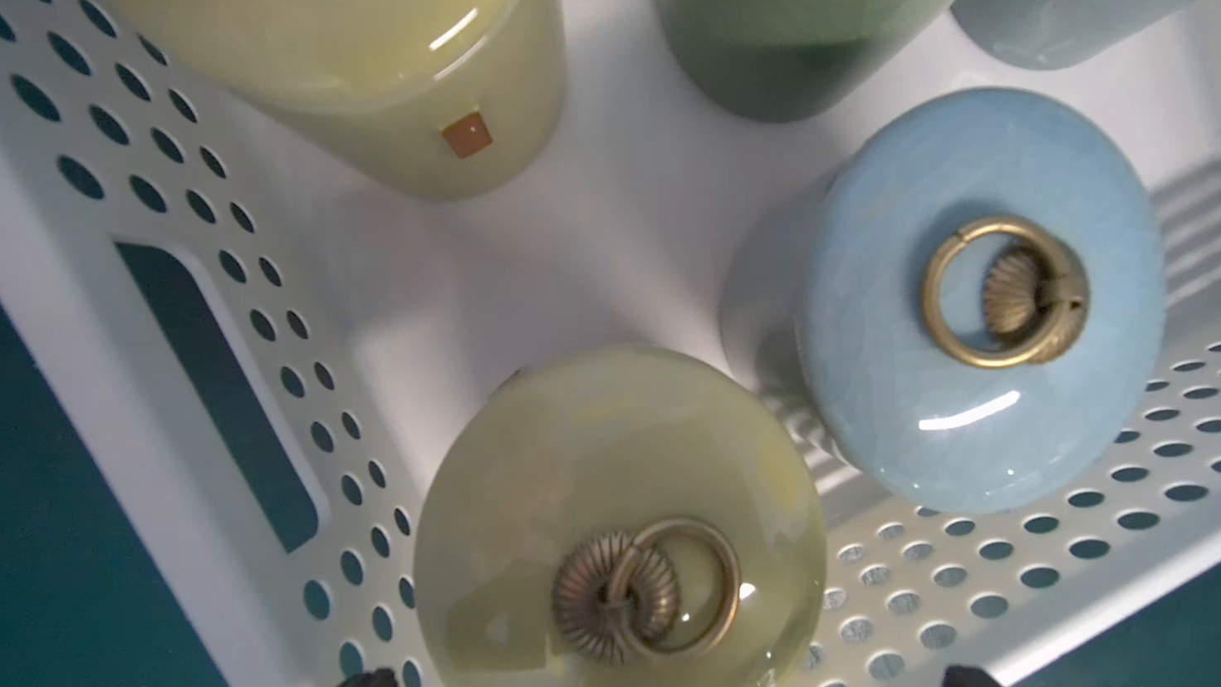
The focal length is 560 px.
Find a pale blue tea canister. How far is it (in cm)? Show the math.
Position in the image: (946, 297)
Endpoints: (850, 162), (1084, 467)
Apparent size = √((1084 - 850)² + (467 - 162)²) = 384 px
True size ≈ 7.3 cm
Distance from the camera = focal length · true size / apparent size = 560 · 7.3 / 384 = 10.6 cm
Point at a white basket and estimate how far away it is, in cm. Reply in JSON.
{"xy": [431, 297], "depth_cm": 17.6}
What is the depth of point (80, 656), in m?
0.176
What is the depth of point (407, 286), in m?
0.174
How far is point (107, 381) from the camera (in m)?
0.096
